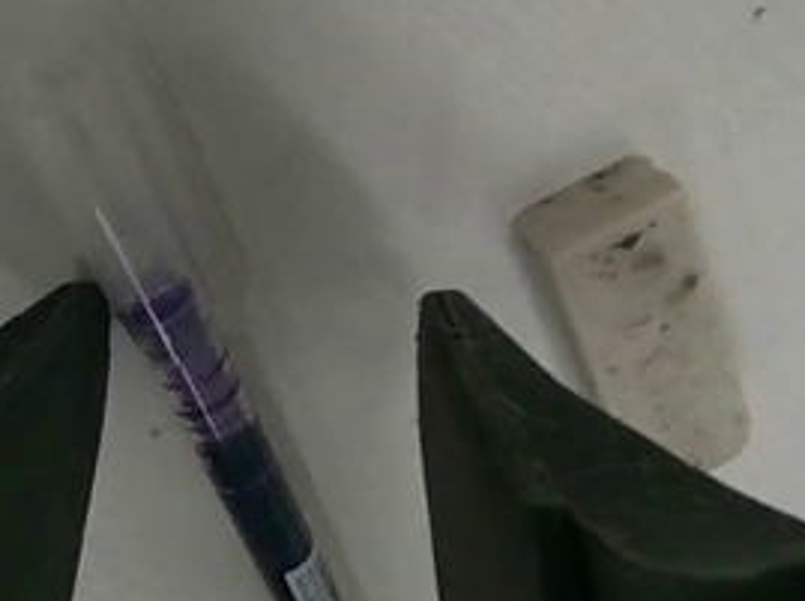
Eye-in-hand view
**Question:** Before the grasp: does the smudged white eraser fit within a 2 inches grip aperture? Answer yes or no.
**Answer:** yes

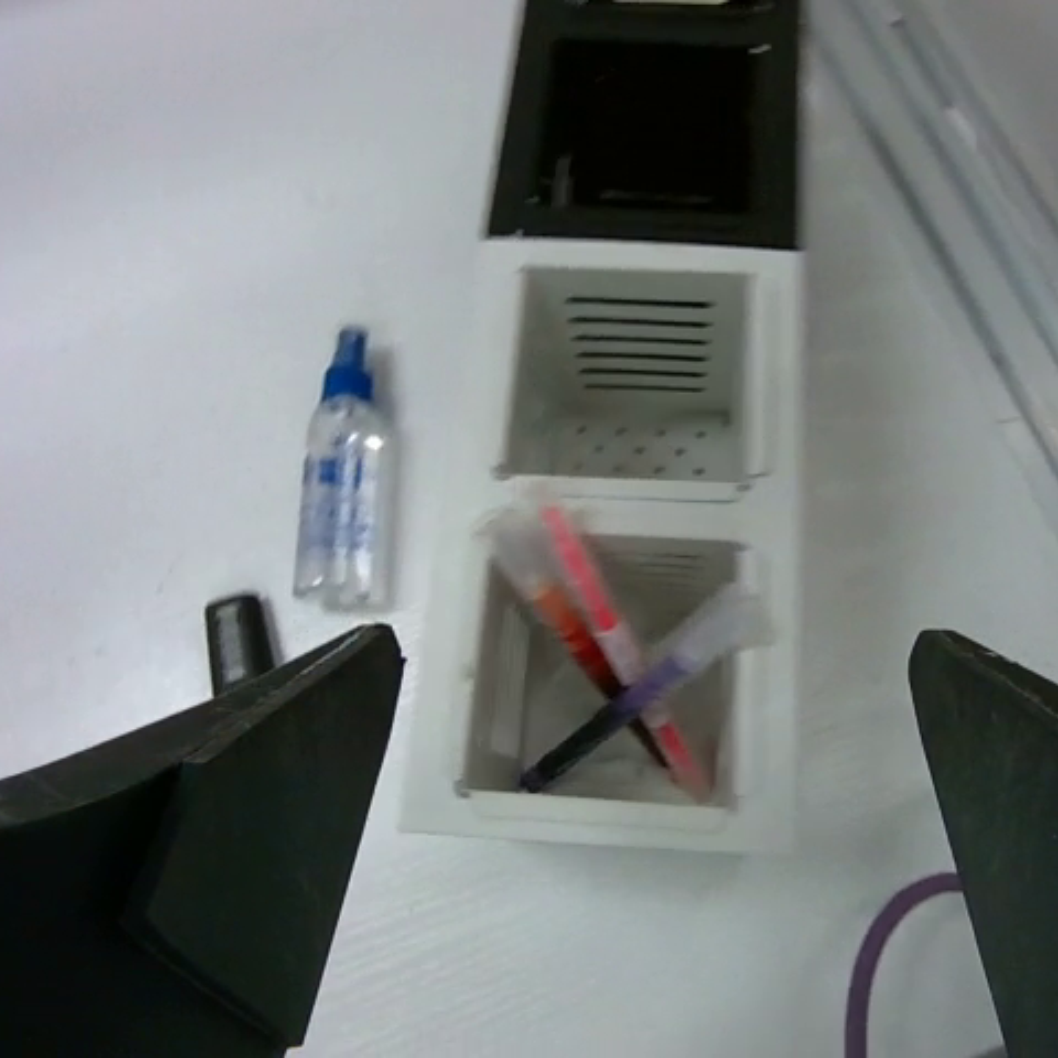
**Question:** Before the grasp: does the glue bottle fit within a 0.7 inches grip aperture? Answer yes or no.
**Answer:** no

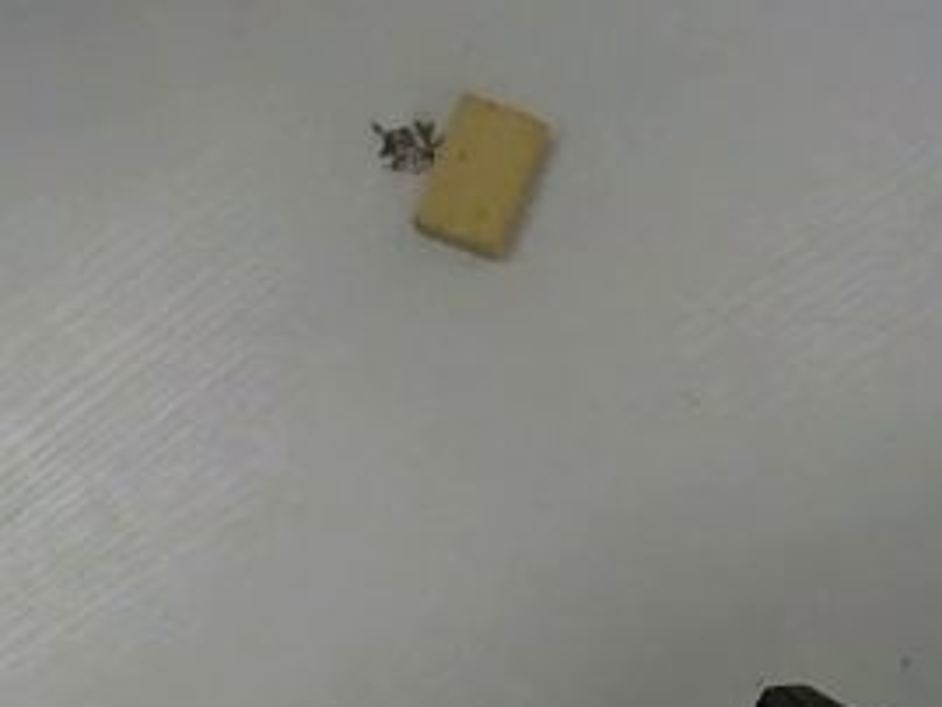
**Question:** Before the grasp: does the tan eraser fit within a 2 inches grip aperture? Answer yes or no.
**Answer:** yes

